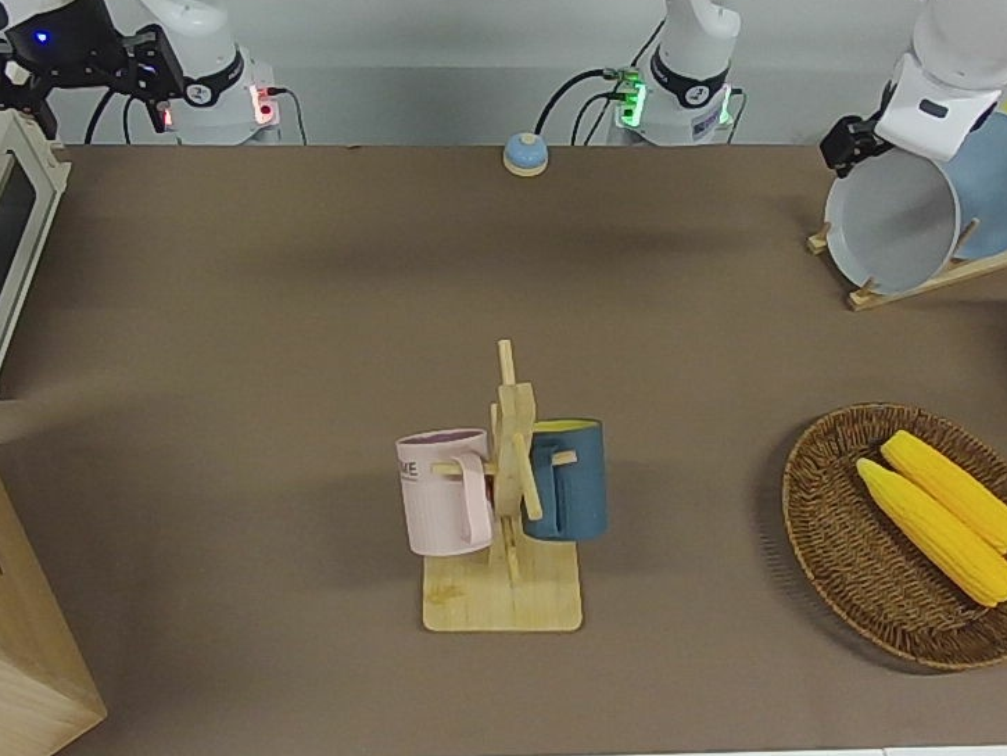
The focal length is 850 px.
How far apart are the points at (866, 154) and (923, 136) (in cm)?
14.0
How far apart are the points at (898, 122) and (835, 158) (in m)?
0.132
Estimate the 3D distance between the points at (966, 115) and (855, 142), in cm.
11.8
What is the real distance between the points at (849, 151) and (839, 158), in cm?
1.3
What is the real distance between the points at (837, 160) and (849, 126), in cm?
4.1
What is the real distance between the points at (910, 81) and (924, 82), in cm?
1.0
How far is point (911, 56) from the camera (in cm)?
70.5
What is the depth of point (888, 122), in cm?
71.2
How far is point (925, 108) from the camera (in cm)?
70.2
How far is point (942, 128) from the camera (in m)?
0.699
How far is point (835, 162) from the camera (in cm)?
84.5
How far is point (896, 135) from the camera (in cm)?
71.1
